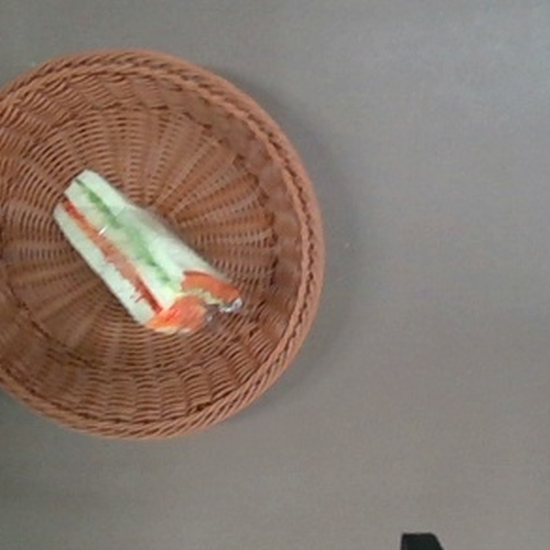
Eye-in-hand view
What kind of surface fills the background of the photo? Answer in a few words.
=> A plain grey surface
Does the sandwich near (143, 254) surpass 39mm in width?
=> yes
How far away from the viewer does the round reddish-brown basket near (8, 305) sit?
=> about 582mm
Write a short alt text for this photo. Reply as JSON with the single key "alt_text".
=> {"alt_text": "A wrapped sandwich lying in a round brown wicker basket on a plain grey surface"}
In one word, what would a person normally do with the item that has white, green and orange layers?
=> Eat
Say the depth of the sandwich near (143, 254).
=> about 490mm
